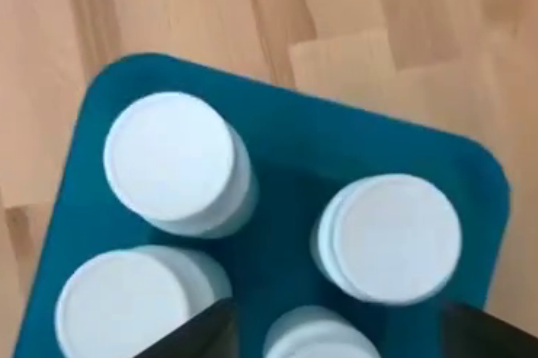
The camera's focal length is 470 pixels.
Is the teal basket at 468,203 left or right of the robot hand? right
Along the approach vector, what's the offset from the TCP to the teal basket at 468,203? approx. 4.8 centimeters
